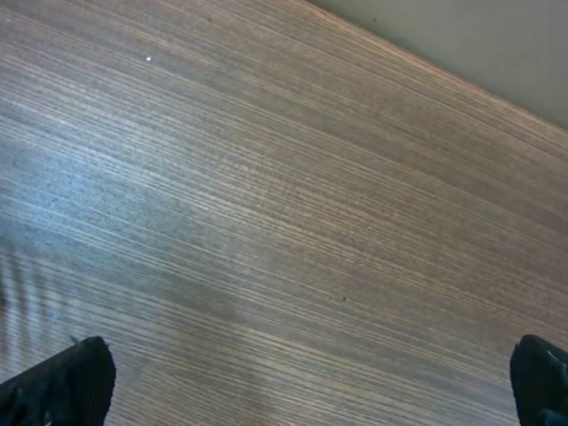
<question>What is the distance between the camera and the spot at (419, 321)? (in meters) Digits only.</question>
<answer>0.248</answer>
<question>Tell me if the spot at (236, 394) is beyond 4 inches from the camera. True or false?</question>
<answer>True</answer>
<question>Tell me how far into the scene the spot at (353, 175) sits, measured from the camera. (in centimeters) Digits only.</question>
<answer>27.5</answer>
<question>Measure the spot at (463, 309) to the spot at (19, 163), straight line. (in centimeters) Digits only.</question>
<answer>28.8</answer>
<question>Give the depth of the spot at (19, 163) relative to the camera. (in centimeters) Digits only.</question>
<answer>24.5</answer>
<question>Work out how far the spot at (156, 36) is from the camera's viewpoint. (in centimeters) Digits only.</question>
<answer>28.9</answer>
